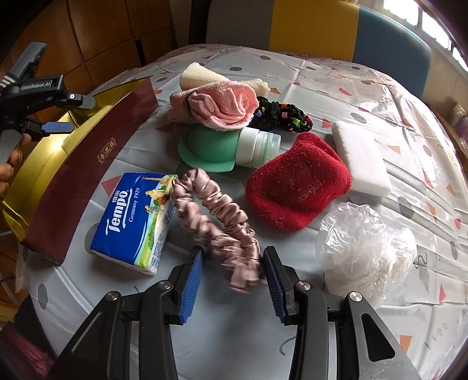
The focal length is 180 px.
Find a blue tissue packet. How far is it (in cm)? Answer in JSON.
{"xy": [130, 234], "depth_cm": 10.4}
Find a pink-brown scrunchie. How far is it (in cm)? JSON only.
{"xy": [236, 248], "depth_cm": 10.7}
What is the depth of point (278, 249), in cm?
12.5
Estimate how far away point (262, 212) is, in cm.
13.0
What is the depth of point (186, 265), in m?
0.093
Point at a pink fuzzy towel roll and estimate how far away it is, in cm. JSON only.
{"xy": [223, 106], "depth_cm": 12.1}
